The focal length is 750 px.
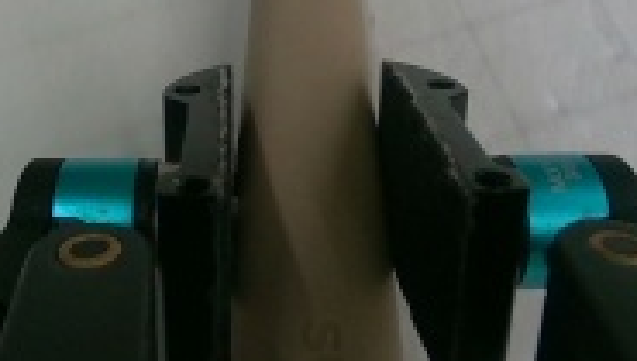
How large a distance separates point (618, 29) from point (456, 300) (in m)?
0.078

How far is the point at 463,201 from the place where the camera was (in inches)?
2.93

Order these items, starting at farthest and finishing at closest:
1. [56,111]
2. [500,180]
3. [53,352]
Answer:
[56,111] → [500,180] → [53,352]

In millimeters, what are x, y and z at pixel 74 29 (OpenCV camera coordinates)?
(-42, -26, 123)

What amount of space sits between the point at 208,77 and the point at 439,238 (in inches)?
1.38

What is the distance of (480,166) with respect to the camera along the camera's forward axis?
0.077 m

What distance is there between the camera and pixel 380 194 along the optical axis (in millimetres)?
94

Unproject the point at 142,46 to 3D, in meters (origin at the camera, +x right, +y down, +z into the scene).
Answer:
(-0.030, -0.023, 0.123)

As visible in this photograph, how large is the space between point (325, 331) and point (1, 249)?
0.035 meters

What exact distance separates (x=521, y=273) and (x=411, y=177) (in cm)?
1.6

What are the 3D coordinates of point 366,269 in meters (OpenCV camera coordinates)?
(0.005, 0.010, 0.086)

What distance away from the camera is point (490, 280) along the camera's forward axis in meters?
0.077

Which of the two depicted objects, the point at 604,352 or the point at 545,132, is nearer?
the point at 604,352

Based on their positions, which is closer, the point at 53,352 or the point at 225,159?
the point at 53,352

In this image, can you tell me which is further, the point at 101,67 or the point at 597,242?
the point at 101,67

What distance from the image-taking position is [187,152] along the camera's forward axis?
7.8 cm

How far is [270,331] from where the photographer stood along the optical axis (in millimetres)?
81

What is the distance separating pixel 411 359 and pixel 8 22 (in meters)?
0.084

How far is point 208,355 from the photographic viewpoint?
0.077m

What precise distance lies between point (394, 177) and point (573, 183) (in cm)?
2.0

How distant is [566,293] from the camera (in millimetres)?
70

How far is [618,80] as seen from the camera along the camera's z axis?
13.1 cm

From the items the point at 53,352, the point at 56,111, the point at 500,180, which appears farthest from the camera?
the point at 56,111
